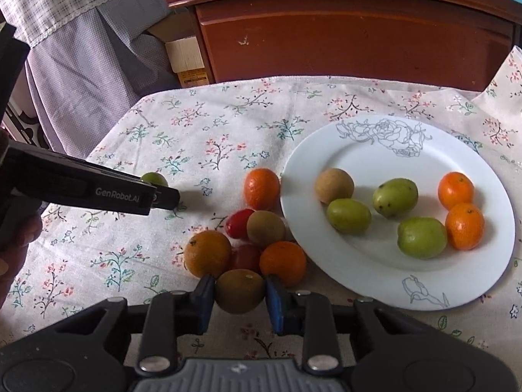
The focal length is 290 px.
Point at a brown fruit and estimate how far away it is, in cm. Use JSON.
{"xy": [240, 291], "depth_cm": 12.8}
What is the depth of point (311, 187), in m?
0.223
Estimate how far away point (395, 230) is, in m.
0.184
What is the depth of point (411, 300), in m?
0.142
